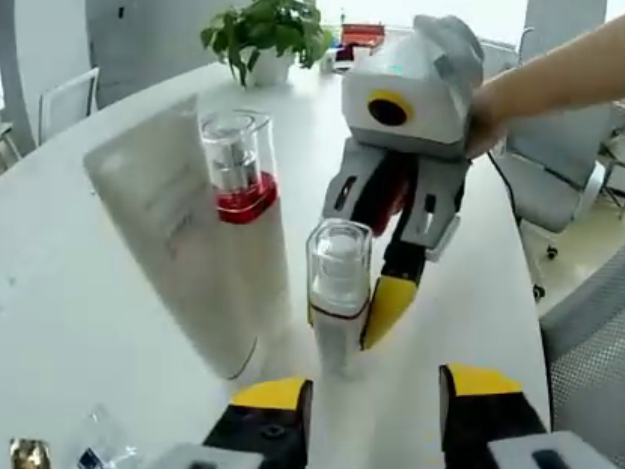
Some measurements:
**distance camera pixel (509, 255)
[cm]**
30.3 cm

**Could you tell me how far apart pixel (195, 239) and pixel (363, 273) really are? [cm]**
8.0 cm

**ok so pixel (280, 418) and pixel (363, 273), which one is further away from the camera in this shot**
pixel (363, 273)

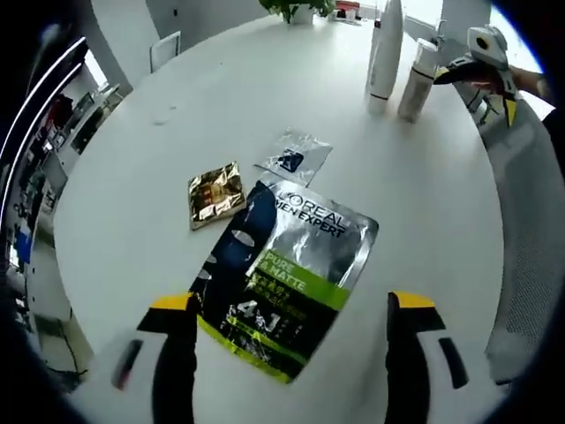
**distance camera pixel (232, 312)
[cm]**
13.4 cm

**Could you tell me how far apart pixel (278, 64) and pixel (411, 173) really are? [cm]**
33.7 cm

**ok so pixel (304, 353) and pixel (192, 131), which one is further away from the camera in this shot**
pixel (192, 131)

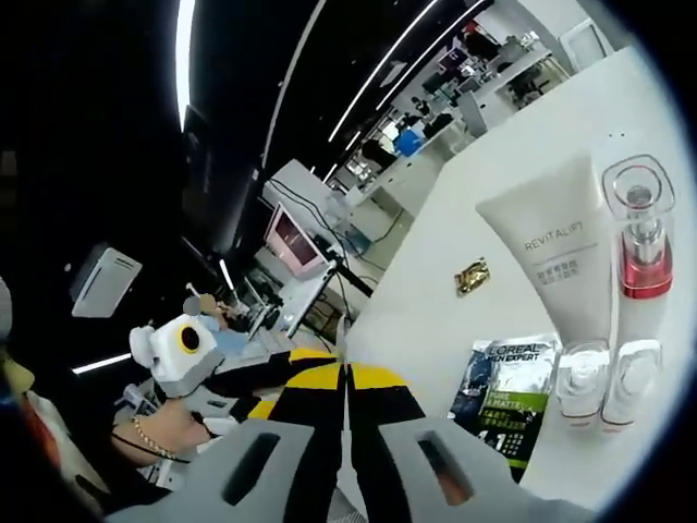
**distance camera pixel (514, 299)
[cm]**
23.5 cm

**Could you tell me how far apart pixel (407, 336) and pixel (207, 354) really are? [cm]**
31.9 cm

**ok so pixel (207, 354) and pixel (459, 174), which one is further away from the camera in this shot**
pixel (459, 174)

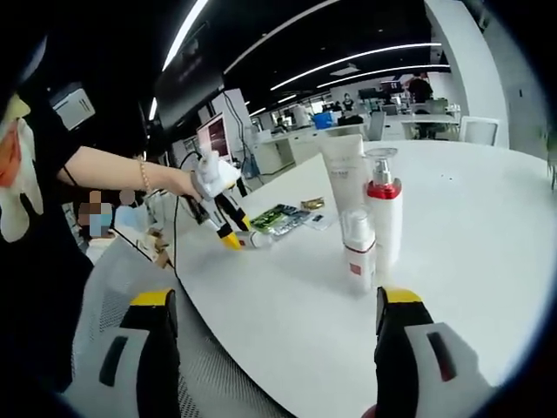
**distance camera pixel (369, 289)
[cm]**
20.3 cm

**Could you tell me how far apart pixel (341, 318) and pixel (324, 191) really are? [cm]**
41.3 cm

**ok so pixel (387, 75) and pixel (341, 318), which one is further away from the camera in this shot**
pixel (387, 75)

